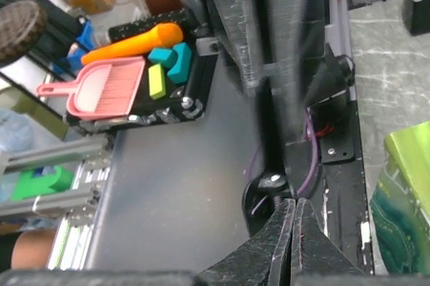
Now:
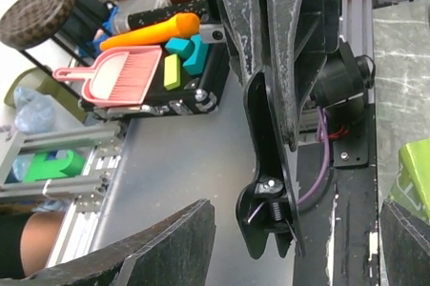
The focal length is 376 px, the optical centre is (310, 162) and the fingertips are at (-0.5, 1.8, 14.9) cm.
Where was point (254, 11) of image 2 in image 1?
[250, 23]
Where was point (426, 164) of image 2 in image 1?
[410, 150]
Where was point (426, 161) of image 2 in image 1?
[410, 148]
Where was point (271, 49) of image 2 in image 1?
[272, 56]
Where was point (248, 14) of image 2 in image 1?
[244, 26]
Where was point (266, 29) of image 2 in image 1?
[266, 38]
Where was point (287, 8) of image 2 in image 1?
[287, 18]
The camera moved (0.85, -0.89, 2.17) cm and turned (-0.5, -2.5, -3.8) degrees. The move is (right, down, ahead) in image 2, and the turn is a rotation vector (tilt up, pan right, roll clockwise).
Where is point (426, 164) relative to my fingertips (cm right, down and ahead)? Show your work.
Match in image 1: (410, 150)
Lens distortion: small
With the camera's turn undone = (410, 150) rotated by (0.5, 2.5, 3.8) degrees = (428, 154)
Shift in y = 154 - 164 = -10 px
Pixels from centre = 154 - 162 = -8 px
Depth = (focal length * move down - pixels from centre * move ahead) / shift = (376 * (-0.89) - (-8) * 2.17) / (-10) = (-334.64 - (-17.36)) / (-10) = -317.28 / (-10) = 31.7 cm
Right of the camera = (x - centre x) * depth / focal length = (426 - 310) * 31.7 / 376 = 9.8 cm
Down from the camera = (y - centre y) * depth / focal length = (164 - 162) * 31.7 / 376 = 0.2 cm
From the fingertips = (right, down, depth) - fingertips = (9.8, 0.2, 31.7) - (-0.5, 1.8, 14.9) = (10.3, -1.6, 16.8) cm
Between the fingers? no
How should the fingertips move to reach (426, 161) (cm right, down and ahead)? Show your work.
Match in image 1: (410, 148)
Lens distortion: small
With the camera's turn undone = (410, 148) rotated by (0.5, 2.5, 3.8) degrees = (429, 152)
Shift in y = 152 - 161 = -9 px, too small to triangulate
Estimated depth ≈ 32.6 cm
Right of the camera = (x - centre x) * depth / focal length = (426 - 310) * 32.6 / 376 = 10.1 cm
Down from the camera = (y - centre y) * depth / focal length = (161 - 162) * 32.6 / 376 = -0.1 cm
From the fingertips = (right, down, depth) - fingertips = (10.1, -0.1, 32.6) - (-0.5, 1.8, 14.9) = (10.6, -1.9, 17.7) cm
Between the fingers? no
